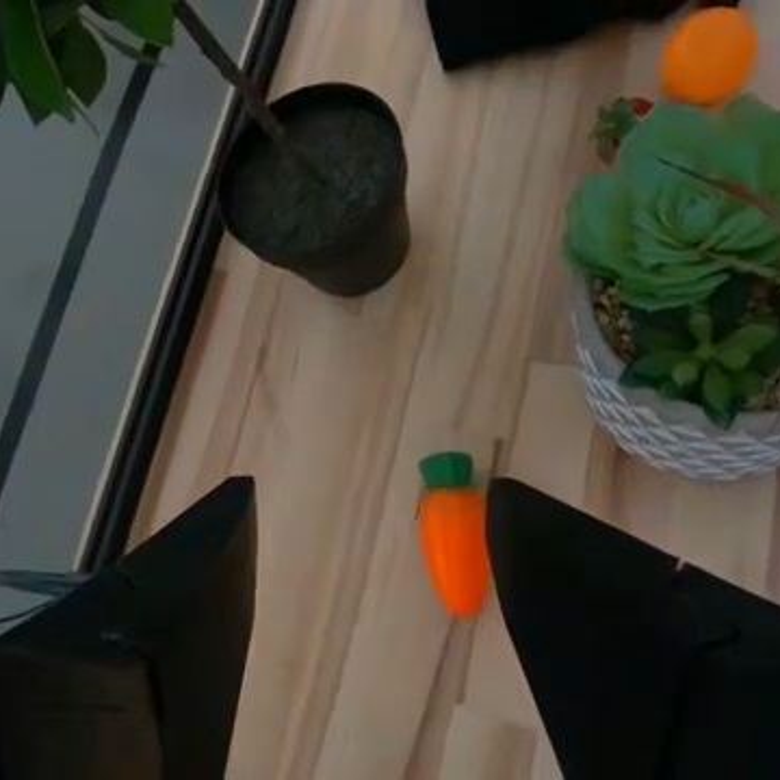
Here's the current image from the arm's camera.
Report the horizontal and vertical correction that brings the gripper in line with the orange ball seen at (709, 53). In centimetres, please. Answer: Just 22.3 centimeters to the right and 10.7 centimeters up.
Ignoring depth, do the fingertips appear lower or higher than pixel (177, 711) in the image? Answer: The fingertips are higher in the image.
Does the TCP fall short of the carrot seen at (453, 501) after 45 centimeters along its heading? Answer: No.
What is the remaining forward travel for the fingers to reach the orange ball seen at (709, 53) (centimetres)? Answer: Approx. 36.0 centimeters.
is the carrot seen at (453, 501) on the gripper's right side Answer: Yes.
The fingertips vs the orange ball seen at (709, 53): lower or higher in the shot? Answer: The fingertips are lower in the shot.
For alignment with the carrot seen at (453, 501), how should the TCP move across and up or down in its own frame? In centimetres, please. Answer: The alignment correction needed for the carrot seen at (453, 501) in gripper coordinates is 6.7 centimeters to the right and 13.2 centimeters down.
